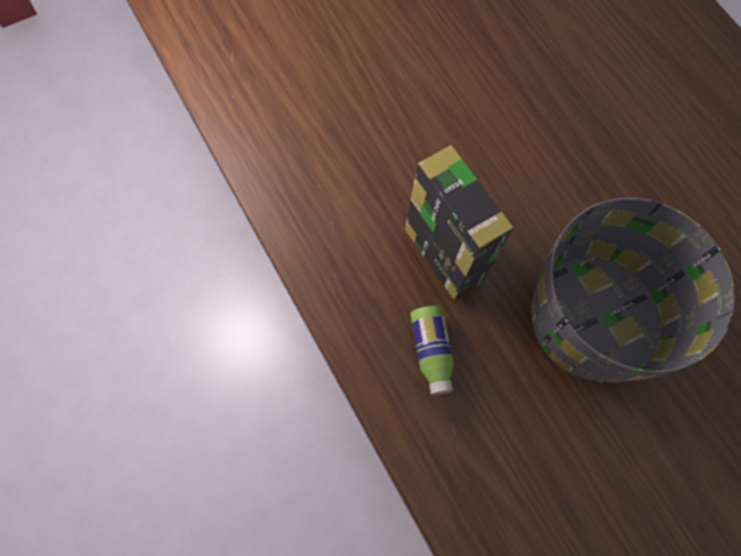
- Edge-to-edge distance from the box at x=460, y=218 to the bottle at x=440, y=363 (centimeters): 3.0
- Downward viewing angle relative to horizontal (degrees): 70
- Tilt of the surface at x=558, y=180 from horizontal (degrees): 0
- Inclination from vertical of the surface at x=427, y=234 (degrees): 0
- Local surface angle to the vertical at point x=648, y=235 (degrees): 6
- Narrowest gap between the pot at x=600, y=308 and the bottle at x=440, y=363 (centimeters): 12.5
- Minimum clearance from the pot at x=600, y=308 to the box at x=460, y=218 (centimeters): 6.0
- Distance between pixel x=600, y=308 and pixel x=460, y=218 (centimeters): 31.6
